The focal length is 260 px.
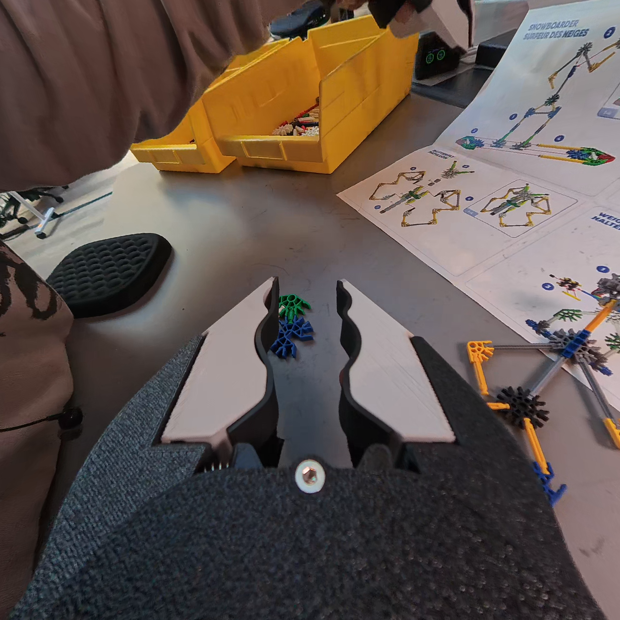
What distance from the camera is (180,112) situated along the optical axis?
247mm

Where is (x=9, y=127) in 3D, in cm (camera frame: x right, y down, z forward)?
(-20.8, -12.7, 18.0)

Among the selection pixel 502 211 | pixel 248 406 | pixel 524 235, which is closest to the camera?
pixel 248 406

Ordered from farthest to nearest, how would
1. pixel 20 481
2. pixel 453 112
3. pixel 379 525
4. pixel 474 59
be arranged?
pixel 474 59
pixel 453 112
pixel 20 481
pixel 379 525

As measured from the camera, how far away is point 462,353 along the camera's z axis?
172mm

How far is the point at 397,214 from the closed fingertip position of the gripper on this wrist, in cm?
17.3

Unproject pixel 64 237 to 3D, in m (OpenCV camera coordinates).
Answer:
(-2.035, -0.602, 2.159)

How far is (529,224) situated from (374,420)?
0.25 meters

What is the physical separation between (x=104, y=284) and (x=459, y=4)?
17.41 inches

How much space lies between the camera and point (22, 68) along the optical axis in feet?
0.56

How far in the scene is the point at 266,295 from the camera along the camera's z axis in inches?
4.66

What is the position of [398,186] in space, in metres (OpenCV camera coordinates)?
(0.102, -0.142, 0.299)

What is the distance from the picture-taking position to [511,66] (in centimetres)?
28.8

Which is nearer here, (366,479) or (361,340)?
(366,479)

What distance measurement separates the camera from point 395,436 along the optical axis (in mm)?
63

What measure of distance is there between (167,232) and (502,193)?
0.41 m

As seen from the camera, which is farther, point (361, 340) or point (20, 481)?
point (20, 481)

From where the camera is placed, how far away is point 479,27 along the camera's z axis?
568 millimetres

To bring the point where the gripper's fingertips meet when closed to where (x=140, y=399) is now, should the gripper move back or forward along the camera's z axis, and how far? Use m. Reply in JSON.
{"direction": "back", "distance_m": 0.081}

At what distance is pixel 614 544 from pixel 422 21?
15.15 inches

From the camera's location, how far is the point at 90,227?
2154 millimetres

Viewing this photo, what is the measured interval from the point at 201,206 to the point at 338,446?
0.38 m

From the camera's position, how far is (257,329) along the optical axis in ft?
0.32

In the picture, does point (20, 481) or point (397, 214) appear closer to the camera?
point (20, 481)

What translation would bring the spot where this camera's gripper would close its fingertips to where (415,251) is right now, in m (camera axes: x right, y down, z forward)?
(0.096, -0.039, 0.084)

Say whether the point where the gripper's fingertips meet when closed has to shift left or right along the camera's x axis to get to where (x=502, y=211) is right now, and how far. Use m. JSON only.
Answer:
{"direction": "right", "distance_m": 0.175}

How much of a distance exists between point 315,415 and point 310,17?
381.9cm
